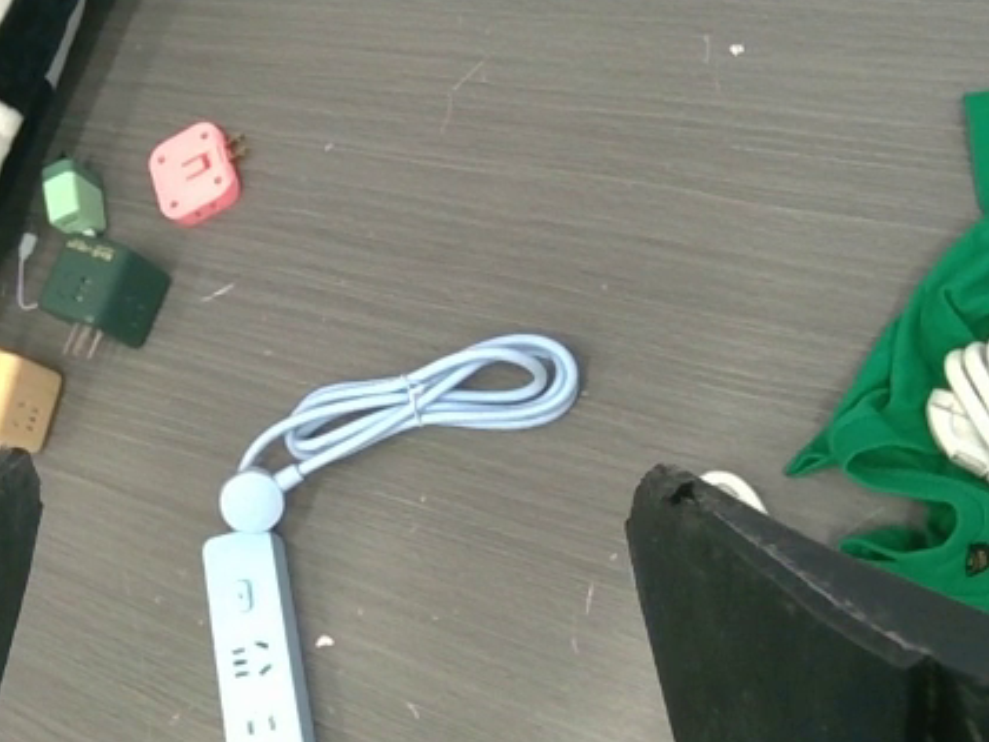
1. The dark green cube plug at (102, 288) never gets reached by a sideways scan starting at the image centre if the scan goes which way, right or left?
(a) left (b) right
b
2. If the dark green cube plug is the target, which direction of camera turn would worsen the aim, left or right?
(a) left (b) right
b
